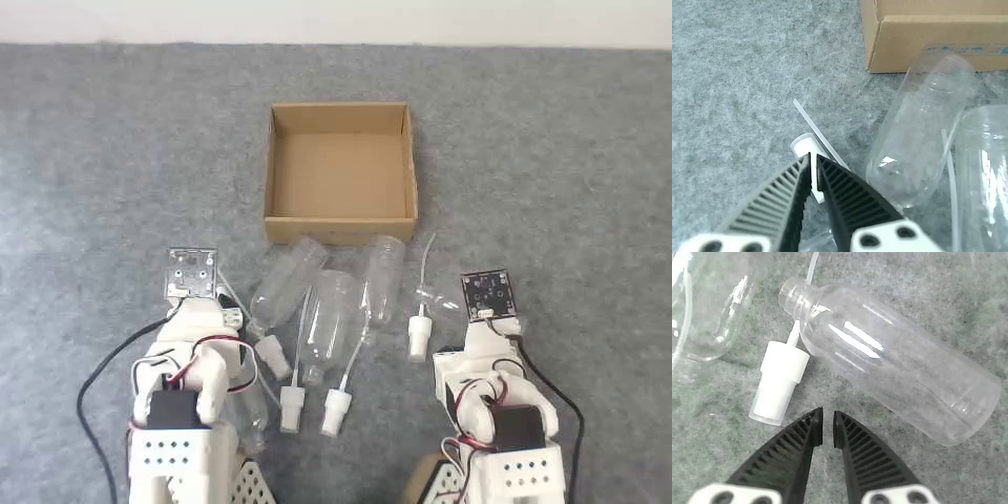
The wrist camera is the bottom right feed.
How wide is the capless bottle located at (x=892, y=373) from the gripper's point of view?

Measured across, the capless bottle located at (x=892, y=373) comes to 5.2cm.

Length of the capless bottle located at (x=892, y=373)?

In the real world, the longest dimension of the capless bottle located at (x=892, y=373) is about 14.7cm.

